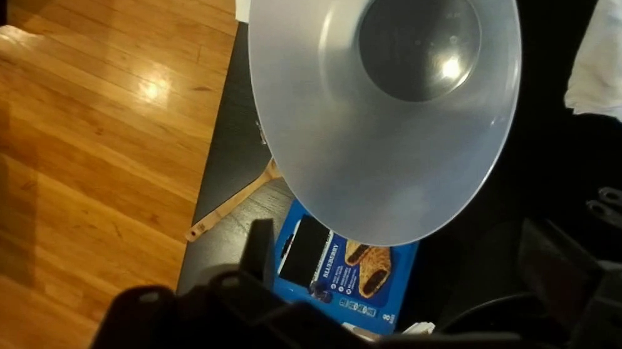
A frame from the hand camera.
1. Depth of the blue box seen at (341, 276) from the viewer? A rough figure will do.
Approx. 25 in.
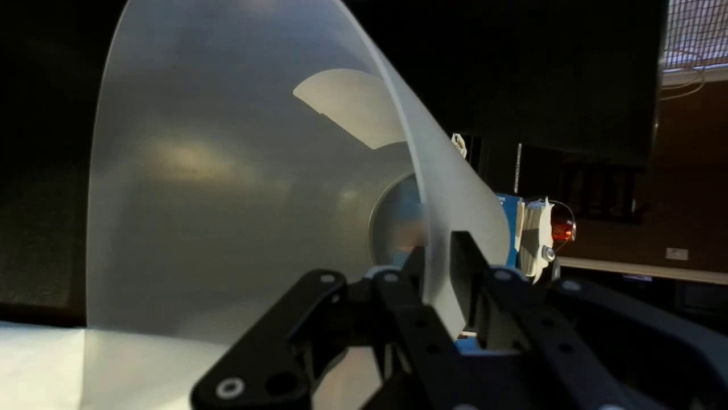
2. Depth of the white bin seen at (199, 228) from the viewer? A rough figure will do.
Approx. 10 in.
